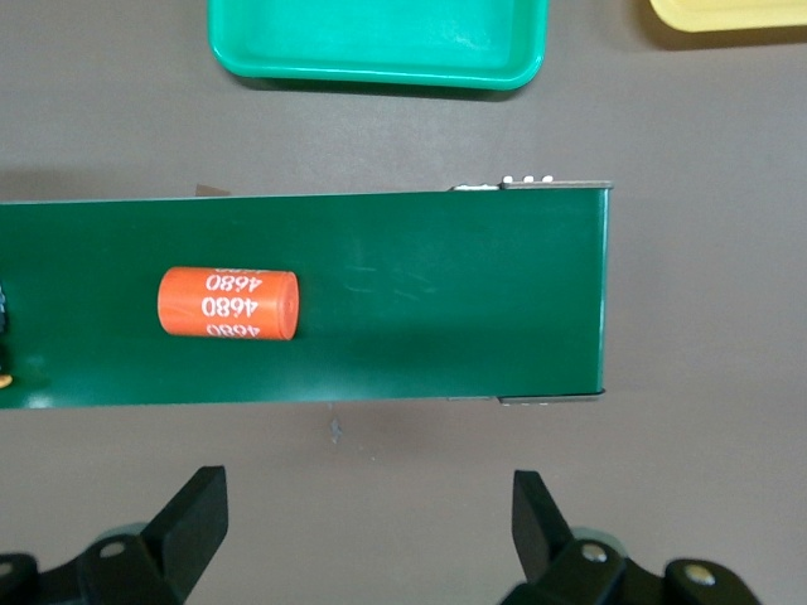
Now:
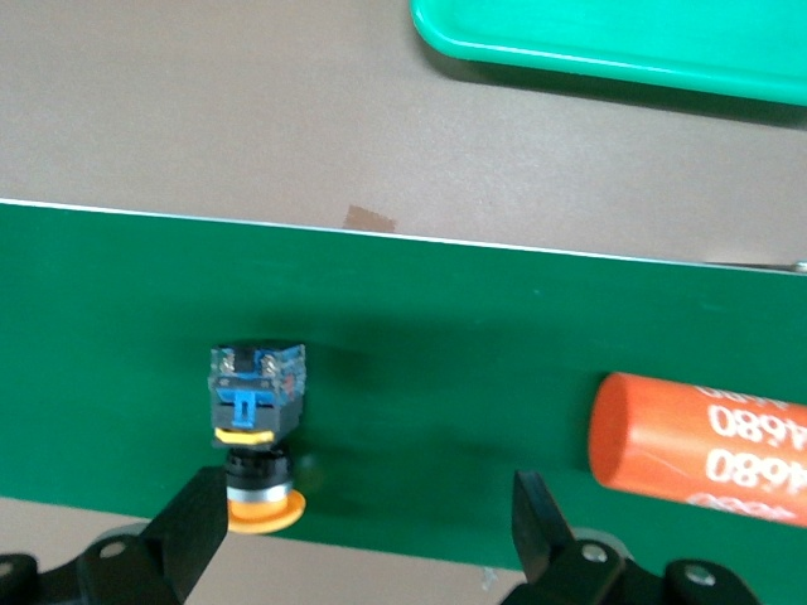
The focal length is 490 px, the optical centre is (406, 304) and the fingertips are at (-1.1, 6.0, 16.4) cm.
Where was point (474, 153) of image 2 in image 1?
[276, 138]
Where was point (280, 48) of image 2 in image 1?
[128, 78]
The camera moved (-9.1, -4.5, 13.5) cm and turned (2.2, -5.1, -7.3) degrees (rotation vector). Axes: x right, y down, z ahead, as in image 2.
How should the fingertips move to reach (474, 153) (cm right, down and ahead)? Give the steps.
Match in image 1: (276, 138)
Lens distortion: small
Without the rotation = (276, 138) rotated by (-2.2, 5.1, 7.3) degrees = (343, 149)
Parallax in x = 343 − 474 = -131 px
Pixels from centre = 343 − 406 = -63 px
Depth = (focal length × move right − pixels from centre × move ahead) ÷ parallax = (490 × (-9.1) − (-63) × 13.5) ÷ (-131) = (-4459 − (-850.5)) ÷ (-131) = -3608.5 ÷ (-131) = 27.5 cm
Right of the camera = (x − centre x) × depth ÷ focal length = (474 − 406) × 27.5 ÷ 490 = 3.8 cm
Down from the camera = (y − centre y) × depth ÷ focal length = (153 − 304) × 27.5 ÷ 490 = -8.5 cm
Offset = (right, down, depth) − fingertips = (3.8, -8.5, 27.5) − (-1.1, 6.0, 16.4) = (4.9, -14.5, 11.1) cm
Would the fingertips close on that exact spot? no
